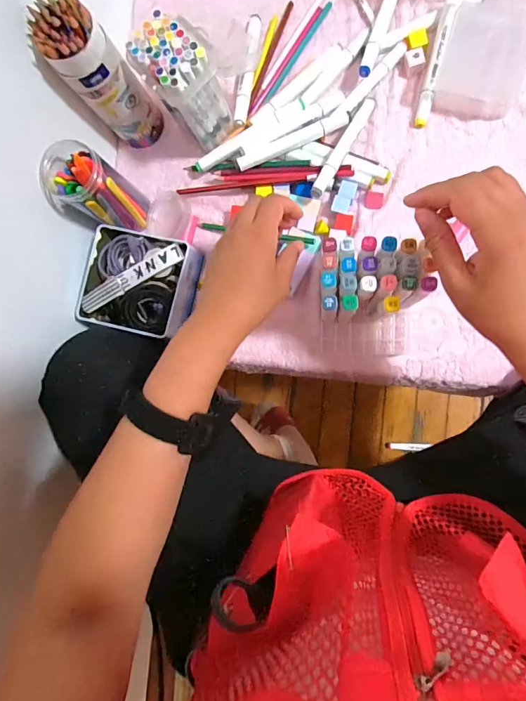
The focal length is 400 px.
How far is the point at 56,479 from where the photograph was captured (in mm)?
500

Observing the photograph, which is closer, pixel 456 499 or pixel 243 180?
pixel 456 499

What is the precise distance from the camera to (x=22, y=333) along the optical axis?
1.455ft

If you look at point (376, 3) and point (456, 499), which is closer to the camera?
point (456, 499)

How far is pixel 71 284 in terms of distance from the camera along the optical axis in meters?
0.512

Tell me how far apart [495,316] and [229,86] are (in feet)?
1.506

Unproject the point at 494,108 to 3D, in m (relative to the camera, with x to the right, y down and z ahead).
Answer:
(0.280, -0.292, 0.454)

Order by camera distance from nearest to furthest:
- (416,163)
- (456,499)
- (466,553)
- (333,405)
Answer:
1. (466,553)
2. (456,499)
3. (416,163)
4. (333,405)

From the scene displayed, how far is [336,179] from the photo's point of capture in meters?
0.484

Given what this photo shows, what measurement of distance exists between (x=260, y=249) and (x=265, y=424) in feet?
1.739

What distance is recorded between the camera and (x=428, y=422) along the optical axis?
94.0 cm

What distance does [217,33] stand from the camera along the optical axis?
0.508 m

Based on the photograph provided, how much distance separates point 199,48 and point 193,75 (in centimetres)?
2.4

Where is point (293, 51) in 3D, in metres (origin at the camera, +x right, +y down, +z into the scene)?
(0.041, -0.390, 0.504)

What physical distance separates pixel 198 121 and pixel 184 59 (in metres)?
0.074

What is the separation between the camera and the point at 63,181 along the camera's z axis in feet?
1.470

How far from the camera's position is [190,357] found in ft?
1.067

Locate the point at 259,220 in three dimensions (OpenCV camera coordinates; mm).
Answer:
(-2, -117, 354)

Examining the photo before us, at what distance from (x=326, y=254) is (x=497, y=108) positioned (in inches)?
12.61

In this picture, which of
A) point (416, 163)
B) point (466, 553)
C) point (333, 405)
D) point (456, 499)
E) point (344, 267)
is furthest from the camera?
point (333, 405)

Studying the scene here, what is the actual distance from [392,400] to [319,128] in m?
0.661

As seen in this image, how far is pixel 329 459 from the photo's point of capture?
977mm

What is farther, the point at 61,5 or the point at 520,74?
the point at 520,74
